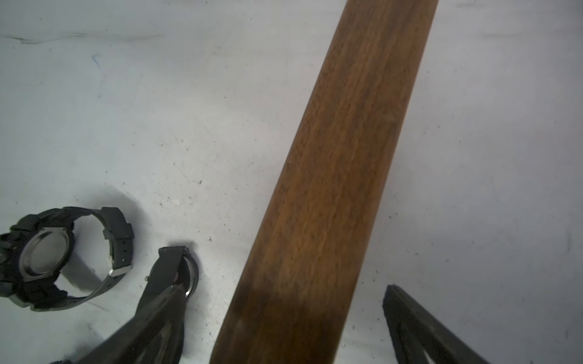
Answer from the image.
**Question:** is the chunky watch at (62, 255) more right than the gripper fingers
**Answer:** No.

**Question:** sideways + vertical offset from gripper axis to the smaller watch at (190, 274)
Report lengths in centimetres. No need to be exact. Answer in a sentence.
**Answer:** To line the gripper up with the smaller watch at (190, 274) in its own frame, it should move 8 centimetres to the left and 5 centimetres down.

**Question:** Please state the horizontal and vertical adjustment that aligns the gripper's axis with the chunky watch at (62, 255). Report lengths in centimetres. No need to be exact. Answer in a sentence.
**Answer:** The sideways and vertical offset from the gripper's axis to the chunky watch at (62, 255) is 19 centimetres to the left and 5 centimetres down.

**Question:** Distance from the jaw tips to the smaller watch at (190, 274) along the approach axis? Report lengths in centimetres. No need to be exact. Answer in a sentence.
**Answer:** The smaller watch at (190, 274) lies ahead of the gripper tips, along the gripper axis, by 5 centimetres.

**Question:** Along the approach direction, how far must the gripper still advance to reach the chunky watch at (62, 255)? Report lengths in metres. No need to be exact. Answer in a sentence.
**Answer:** Along the tool axis, the chunky watch at (62, 255) sits beyond the tool tip by 0.07 metres.

